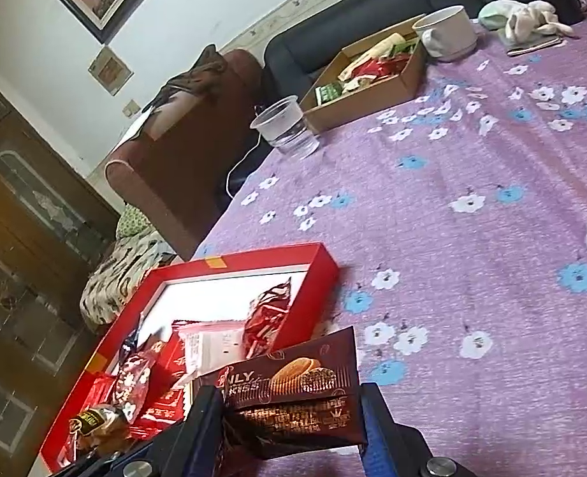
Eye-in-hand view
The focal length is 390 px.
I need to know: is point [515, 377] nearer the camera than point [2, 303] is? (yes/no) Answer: Yes
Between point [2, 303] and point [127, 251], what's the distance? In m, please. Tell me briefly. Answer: The straight-line distance between point [2, 303] and point [127, 251] is 1.21 meters.
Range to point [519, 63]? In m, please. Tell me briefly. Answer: In camera coordinates, point [519, 63] has a depth of 0.37 meters.
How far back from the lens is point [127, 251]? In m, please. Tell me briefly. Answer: The camera depth at point [127, 251] is 2.43 meters.
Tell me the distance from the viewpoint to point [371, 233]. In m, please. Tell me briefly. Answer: Point [371, 233] appears at a camera distance of 0.31 meters.
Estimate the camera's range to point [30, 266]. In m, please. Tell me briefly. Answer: The distance between the lens and point [30, 266] is 2.64 meters.
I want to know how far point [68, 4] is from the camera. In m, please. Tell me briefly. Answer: Point [68, 4] appears at a camera distance of 1.93 meters.
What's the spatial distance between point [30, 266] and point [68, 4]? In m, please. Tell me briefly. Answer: The distance separating point [30, 266] and point [68, 4] is roughly 2.02 meters.
